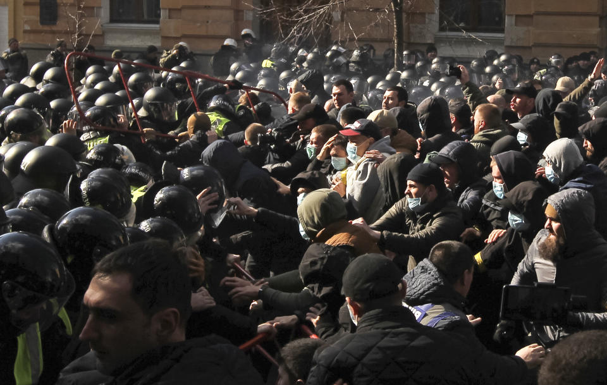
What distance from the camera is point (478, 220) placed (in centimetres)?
575

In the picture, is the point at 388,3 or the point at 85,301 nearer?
the point at 85,301

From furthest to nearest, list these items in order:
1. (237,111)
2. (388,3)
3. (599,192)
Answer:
(388,3), (237,111), (599,192)

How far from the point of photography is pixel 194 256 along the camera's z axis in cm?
392

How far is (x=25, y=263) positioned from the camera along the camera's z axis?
312 cm

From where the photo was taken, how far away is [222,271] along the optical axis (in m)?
4.85

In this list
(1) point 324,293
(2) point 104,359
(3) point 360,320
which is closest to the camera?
(2) point 104,359

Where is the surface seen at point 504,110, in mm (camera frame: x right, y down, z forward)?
(1765, -717, 8703)

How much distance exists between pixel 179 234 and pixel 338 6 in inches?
645

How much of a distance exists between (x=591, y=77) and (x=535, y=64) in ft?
25.3

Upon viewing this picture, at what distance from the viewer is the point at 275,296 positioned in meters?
4.44

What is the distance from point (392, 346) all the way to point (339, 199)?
72.2 inches

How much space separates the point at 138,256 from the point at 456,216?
307 cm

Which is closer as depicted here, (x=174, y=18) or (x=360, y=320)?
(x=360, y=320)

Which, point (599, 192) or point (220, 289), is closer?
point (220, 289)

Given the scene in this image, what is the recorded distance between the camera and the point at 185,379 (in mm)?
2375

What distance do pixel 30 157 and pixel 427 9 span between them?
1751 cm

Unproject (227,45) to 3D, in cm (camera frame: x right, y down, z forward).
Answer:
(-137, -266, 1795)

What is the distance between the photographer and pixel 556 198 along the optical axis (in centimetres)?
445

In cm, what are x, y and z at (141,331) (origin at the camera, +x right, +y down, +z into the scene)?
(-41, 35, 247)

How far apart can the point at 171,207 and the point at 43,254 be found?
1.69 m

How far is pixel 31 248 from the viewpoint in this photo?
316cm

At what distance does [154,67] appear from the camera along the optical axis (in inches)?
382
